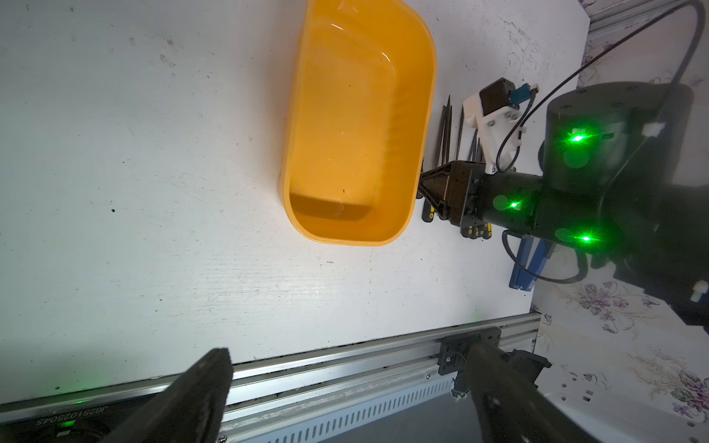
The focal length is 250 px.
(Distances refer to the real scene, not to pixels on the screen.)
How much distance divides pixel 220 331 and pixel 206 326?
1.7 centimetres

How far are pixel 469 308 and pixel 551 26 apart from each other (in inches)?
23.26

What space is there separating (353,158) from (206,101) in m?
0.172

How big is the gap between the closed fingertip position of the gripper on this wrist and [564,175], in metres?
0.220

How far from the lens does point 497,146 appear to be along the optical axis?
0.294 m

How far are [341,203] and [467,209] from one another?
15.4cm

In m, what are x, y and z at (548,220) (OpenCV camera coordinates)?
(0.177, 0.002, 0.222)

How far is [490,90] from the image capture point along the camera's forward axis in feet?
0.904

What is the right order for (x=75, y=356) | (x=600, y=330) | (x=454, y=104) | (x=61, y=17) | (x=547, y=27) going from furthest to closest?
(x=600, y=330), (x=547, y=27), (x=454, y=104), (x=75, y=356), (x=61, y=17)

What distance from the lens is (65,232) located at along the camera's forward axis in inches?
8.17

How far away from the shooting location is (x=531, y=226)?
23.7cm

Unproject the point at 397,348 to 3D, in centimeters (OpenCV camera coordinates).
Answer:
(8.3, 21.3, 43.4)

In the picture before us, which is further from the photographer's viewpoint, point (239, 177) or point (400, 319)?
point (400, 319)

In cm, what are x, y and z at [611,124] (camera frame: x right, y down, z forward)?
(18.1, -6.1, 17.2)

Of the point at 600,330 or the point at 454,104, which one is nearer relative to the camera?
the point at 454,104

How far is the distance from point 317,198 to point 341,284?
0.122 m

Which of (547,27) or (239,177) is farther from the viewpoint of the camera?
(547,27)

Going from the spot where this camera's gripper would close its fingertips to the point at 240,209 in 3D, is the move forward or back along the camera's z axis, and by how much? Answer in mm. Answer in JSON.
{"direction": "forward", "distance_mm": 176}

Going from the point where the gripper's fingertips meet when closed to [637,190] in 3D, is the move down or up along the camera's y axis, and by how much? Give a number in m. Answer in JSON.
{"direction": "up", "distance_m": 0.068}

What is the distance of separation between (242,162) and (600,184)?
1.027 ft

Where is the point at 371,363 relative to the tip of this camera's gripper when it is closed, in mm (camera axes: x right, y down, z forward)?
(34, 170, 309)

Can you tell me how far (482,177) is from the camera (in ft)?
0.923

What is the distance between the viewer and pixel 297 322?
0.327 meters

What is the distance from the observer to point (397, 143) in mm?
335

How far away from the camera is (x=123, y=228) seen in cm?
22.6

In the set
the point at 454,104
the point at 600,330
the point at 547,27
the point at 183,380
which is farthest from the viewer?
the point at 600,330

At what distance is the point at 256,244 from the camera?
28.6 cm
